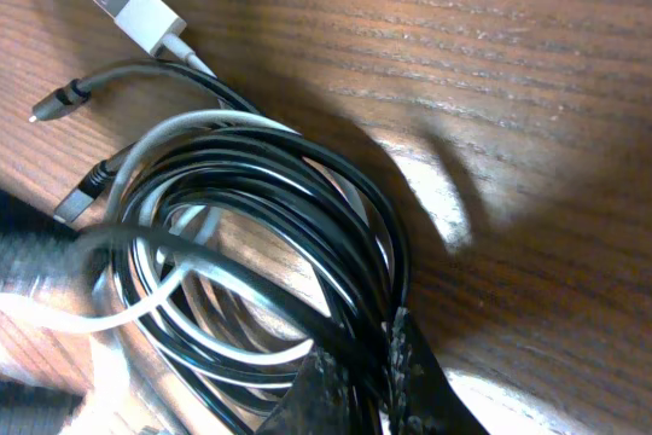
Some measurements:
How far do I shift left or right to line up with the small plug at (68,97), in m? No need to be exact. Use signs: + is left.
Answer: 0.10
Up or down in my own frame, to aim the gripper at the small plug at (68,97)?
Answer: up
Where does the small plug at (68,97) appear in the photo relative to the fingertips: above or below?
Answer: above
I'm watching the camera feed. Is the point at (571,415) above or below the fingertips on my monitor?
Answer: below
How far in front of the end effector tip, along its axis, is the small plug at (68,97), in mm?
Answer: 70
